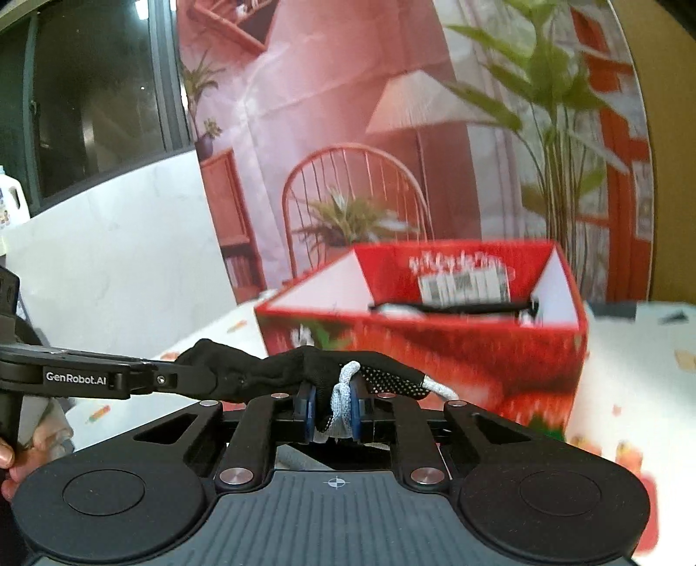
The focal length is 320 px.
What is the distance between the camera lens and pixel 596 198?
448 millimetres

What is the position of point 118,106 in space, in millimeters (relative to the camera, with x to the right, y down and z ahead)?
(-1018, -947, 1082)

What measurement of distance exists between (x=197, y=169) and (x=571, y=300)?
4.403ft

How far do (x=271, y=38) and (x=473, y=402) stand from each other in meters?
0.950

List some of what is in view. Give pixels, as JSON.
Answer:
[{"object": "dark window", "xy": [87, 96]}]

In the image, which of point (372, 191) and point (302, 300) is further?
point (372, 191)

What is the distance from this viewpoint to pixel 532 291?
379 mm

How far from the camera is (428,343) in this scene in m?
0.241

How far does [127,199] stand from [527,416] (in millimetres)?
1420

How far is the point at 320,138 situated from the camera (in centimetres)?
73.4

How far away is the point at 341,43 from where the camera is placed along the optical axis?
0.583 m

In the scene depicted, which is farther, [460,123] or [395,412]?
[460,123]

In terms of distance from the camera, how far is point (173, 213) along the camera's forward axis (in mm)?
1183

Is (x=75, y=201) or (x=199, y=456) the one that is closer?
(x=199, y=456)

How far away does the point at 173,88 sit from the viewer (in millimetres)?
1144

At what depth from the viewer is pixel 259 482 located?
5.4 centimetres

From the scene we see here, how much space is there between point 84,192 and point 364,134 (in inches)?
45.36

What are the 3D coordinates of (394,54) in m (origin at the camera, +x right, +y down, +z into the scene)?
(0.138, -0.542, 0.542)
